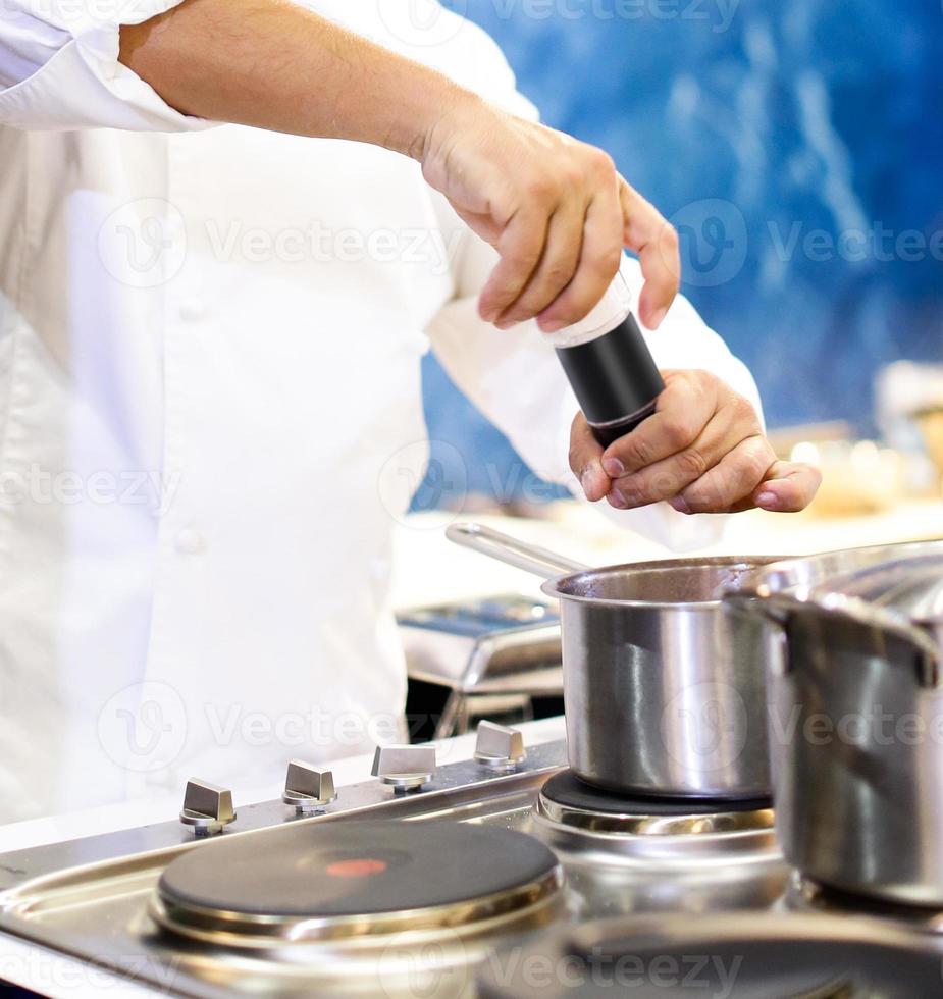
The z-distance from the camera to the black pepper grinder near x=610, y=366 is 1.28m.
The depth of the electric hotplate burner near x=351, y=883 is 1.03m.
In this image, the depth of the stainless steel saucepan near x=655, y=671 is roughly 1.12m.
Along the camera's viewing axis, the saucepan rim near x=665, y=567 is 1.26m out.
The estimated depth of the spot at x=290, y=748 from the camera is 1.55m.
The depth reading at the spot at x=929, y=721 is 0.96m.
